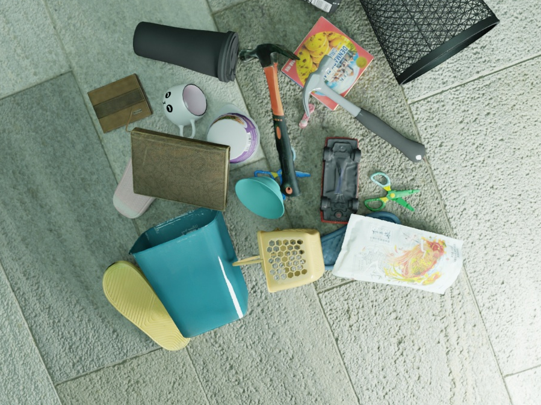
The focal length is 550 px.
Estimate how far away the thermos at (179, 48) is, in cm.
116.7
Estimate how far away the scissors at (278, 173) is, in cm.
123.1
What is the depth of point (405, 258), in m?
1.163
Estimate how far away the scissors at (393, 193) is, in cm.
122.6
